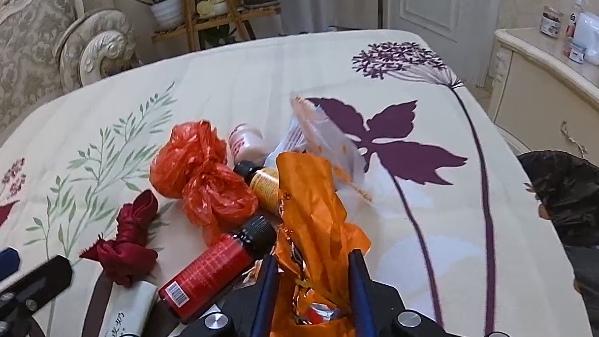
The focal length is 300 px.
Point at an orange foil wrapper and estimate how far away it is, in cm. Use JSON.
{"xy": [313, 222], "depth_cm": 10.0}
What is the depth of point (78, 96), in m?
0.401
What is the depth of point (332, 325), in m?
0.095
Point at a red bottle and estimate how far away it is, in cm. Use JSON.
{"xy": [214, 272], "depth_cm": 14.3}
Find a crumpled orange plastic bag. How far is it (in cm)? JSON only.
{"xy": [204, 173], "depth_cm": 17.4}
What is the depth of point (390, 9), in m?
1.838
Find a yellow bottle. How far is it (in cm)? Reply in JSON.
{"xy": [266, 185], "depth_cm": 17.6}
